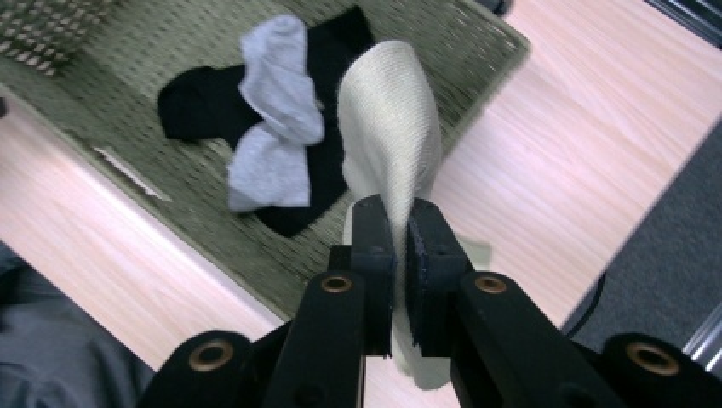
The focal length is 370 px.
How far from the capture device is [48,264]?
0.394 metres

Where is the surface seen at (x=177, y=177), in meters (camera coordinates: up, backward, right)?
(0.027, -0.384, -0.190)

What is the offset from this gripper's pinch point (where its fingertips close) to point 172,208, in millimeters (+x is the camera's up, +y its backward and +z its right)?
(3, -180, -157)

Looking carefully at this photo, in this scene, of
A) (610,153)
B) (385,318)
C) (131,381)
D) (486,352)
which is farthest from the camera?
(131,381)

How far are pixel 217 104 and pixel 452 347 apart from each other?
353 millimetres

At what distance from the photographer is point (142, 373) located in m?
0.400

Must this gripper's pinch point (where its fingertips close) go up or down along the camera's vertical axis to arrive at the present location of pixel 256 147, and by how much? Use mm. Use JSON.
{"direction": "up", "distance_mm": 59}

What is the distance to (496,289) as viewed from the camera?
0.239ft

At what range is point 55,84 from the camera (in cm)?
38.1

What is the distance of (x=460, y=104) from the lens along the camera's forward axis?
36.6 cm

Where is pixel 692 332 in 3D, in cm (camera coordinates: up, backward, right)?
(-33.3, -95.2, 85.8)

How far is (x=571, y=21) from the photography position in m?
0.368

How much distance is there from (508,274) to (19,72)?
0.491 meters

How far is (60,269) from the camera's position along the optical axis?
0.393 meters

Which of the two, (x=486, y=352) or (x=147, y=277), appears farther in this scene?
(x=147, y=277)

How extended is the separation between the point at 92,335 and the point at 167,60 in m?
0.299

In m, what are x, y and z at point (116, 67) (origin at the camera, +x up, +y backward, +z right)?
(0.146, -0.393, -0.261)

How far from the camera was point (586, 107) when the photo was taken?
0.364 meters

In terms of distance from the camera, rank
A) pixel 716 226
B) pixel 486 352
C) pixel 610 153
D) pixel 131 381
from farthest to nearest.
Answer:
pixel 716 226
pixel 131 381
pixel 610 153
pixel 486 352

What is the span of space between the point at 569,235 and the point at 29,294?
57.5cm

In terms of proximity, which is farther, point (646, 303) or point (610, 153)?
point (646, 303)

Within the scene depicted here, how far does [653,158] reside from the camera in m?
0.358

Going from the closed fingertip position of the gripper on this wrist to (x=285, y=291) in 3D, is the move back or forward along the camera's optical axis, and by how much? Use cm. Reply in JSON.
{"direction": "forward", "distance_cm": 19.4}

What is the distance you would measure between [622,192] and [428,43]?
23.8cm

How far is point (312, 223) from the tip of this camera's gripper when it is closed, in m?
0.262

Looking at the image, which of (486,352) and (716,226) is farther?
(716,226)

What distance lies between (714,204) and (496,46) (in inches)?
42.13
